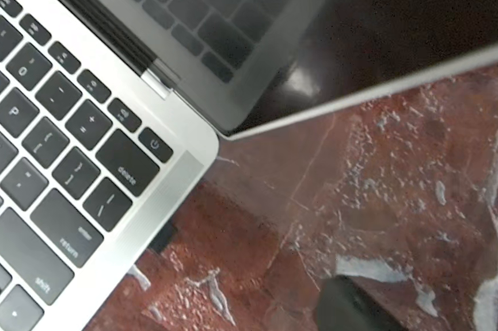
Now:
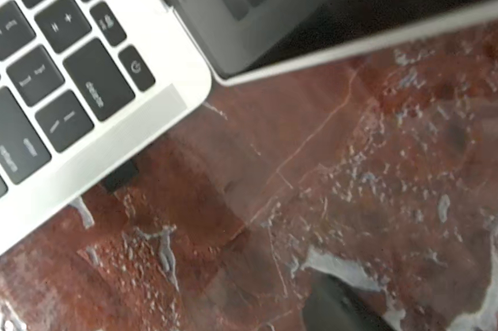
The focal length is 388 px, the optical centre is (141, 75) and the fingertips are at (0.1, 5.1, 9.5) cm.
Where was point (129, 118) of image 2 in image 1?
[159, 188]
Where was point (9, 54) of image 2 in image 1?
[51, 161]
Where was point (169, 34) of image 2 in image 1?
[175, 110]
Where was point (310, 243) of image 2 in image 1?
[336, 253]
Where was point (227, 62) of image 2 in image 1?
[226, 121]
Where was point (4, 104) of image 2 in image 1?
[56, 203]
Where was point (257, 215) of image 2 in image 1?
[285, 240]
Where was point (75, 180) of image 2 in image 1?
[127, 251]
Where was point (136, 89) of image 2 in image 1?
[159, 162]
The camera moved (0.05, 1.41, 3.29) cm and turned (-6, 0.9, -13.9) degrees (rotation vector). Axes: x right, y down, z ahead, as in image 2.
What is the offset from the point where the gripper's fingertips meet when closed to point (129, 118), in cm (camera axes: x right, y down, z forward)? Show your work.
Match in image 1: (159, 188)
Lens distortion: small, but non-square pixels can throw off triangulation
Depth by eye ≈ 14.4 cm
Right of the camera = (x − centre x) × depth / focal length = (129 − 141) × 14.4 / 388 = -0.4 cm
Down from the camera = (y − centre y) × depth / focal length = (118 − 75) × 14.4 / 388 = 1.6 cm
From the fingertips = (right, down, depth) − fingertips = (-0.4, 1.6, 14.4) − (0.1, 5.1, 9.5) = (-0.5, -3.5, 4.9) cm
Between the fingers? no
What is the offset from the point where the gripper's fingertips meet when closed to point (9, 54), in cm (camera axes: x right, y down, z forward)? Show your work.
Match in image 1: (51, 161)
Lens distortion: small, but non-square pixels can throw off triangulation
Depth by eye ≈ 14.3 cm
Right of the camera = (x − centre x) × depth / focal length = (9 − 141) × 14.3 / 388 = -4.9 cm
Down from the camera = (y − centre y) × depth / focal length = (54 − 75) × 14.3 / 388 = -0.8 cm
From the fingertips = (right, down, depth) − fingertips = (-4.9, -0.8, 14.3) − (0.1, 5.1, 9.5) = (-5.0, -5.9, 4.8) cm
Between the fingers? no
